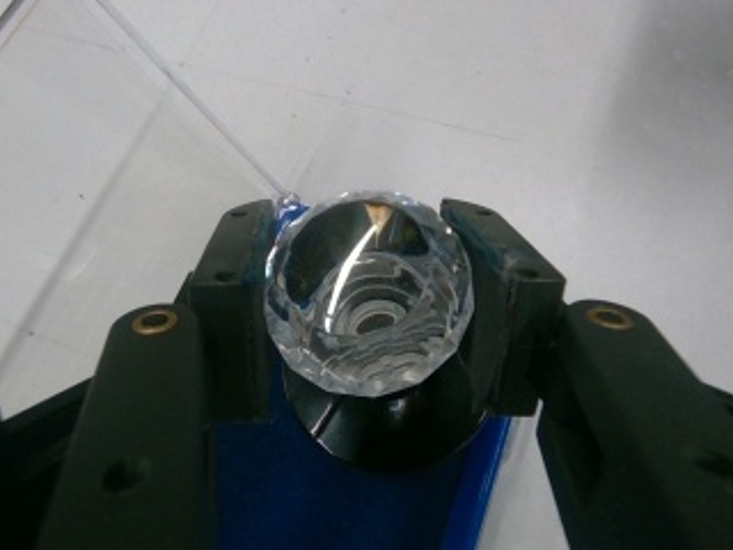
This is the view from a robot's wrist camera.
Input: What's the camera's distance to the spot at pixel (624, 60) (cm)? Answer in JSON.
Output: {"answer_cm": 18.8}
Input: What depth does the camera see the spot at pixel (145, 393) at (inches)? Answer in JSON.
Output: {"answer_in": 2.4}
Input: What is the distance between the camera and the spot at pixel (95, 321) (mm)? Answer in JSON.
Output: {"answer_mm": 162}
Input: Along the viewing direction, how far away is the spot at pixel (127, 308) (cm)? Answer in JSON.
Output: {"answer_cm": 16.3}
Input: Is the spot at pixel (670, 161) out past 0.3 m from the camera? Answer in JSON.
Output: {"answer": false}
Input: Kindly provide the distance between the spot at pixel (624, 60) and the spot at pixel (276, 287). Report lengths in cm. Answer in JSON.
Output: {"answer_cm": 16.8}
